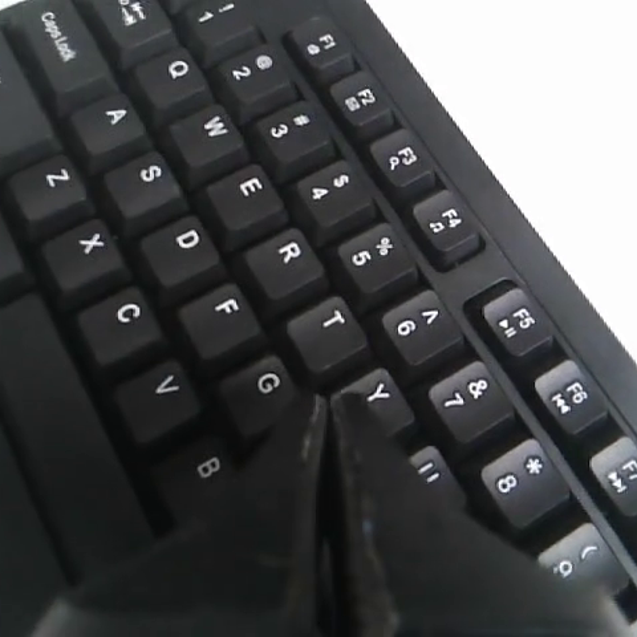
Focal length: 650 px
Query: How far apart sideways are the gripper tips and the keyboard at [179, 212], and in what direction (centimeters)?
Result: 3.3 to the left
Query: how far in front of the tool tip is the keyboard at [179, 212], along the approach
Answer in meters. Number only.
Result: 0.049
